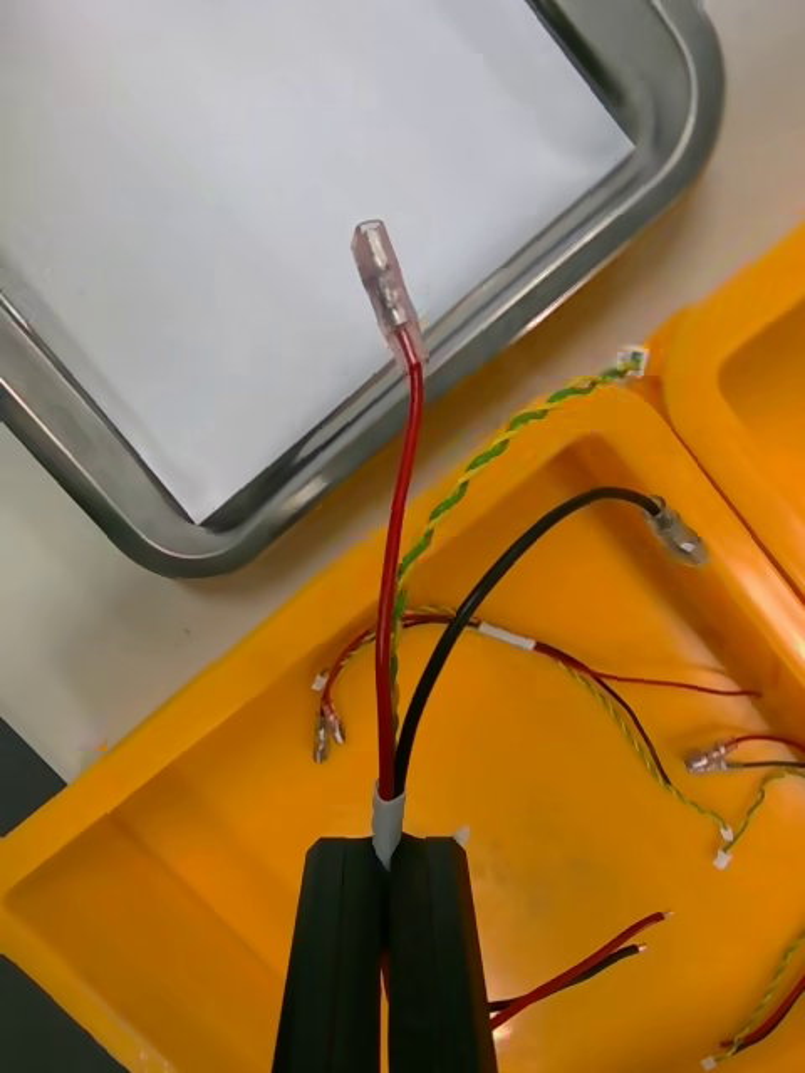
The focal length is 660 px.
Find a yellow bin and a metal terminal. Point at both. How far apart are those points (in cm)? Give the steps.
Yellow bin: at (168, 899), depth ≈ 30.7 cm
Metal terminal: at (669, 527), depth ≈ 19.7 cm
Gap across the image ≈ 25.4 cm
Depth gap = 30.7 − 19.7 = 11.0 cm
Distance = √(gap across the image² + depth gap²) = √(25.4² + 11.0²) = 27.7 cm
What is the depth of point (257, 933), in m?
0.318
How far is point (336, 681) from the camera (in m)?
0.283
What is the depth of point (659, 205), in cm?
20.5
